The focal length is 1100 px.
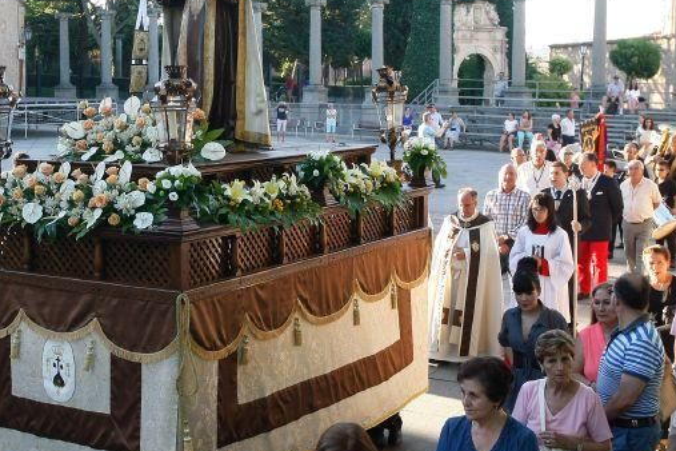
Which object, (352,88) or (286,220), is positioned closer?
(286,220)

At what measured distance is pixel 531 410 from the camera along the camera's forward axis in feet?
18.6

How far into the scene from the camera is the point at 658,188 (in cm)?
1552

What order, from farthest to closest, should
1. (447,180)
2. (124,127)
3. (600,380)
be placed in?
(447,180)
(124,127)
(600,380)

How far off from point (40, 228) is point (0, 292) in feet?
2.23

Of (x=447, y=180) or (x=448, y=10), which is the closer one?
(x=447, y=180)

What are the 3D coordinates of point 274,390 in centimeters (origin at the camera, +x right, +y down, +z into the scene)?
(-41, 106, 710)

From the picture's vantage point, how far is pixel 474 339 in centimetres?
1091

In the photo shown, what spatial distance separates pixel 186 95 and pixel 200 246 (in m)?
0.88

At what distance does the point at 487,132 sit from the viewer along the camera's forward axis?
41578 mm

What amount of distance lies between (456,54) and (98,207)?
47018 millimetres

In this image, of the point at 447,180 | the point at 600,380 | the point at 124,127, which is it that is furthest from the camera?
the point at 447,180

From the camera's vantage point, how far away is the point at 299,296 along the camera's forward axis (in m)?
7.30

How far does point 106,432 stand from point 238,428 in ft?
2.65

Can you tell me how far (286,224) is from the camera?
703 cm

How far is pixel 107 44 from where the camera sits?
5264 cm

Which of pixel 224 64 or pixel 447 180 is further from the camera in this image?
pixel 447 180

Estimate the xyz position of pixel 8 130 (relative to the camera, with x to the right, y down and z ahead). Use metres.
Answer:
(-2.22, -0.64, 7.28)

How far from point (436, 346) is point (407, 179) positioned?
2.56 m

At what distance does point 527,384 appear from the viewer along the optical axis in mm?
5750

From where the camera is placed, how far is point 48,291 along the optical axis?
21.7ft

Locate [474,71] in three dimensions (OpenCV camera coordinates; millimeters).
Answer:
(6801, -7758, 56325)

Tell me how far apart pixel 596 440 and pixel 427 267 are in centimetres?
385
